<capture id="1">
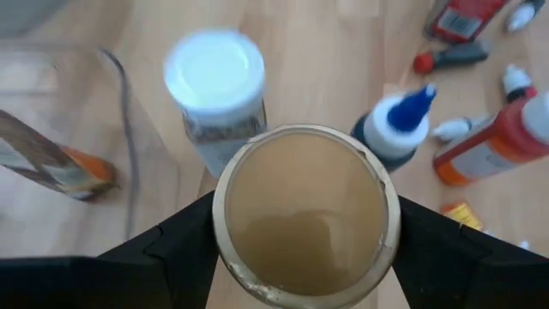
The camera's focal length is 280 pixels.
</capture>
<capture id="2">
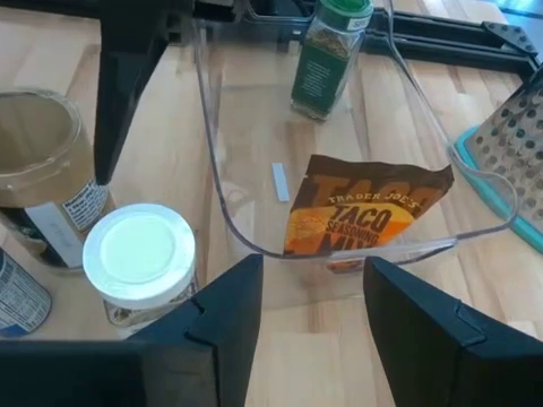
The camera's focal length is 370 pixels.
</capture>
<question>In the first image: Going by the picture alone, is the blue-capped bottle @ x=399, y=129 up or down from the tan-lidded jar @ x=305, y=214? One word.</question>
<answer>up</answer>
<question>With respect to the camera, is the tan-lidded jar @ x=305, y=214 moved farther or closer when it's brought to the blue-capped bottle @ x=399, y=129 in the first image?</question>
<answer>farther</answer>
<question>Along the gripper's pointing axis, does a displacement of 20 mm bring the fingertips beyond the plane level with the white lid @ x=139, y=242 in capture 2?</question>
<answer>no</answer>
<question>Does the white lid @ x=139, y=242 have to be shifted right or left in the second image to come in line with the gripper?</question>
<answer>right</answer>
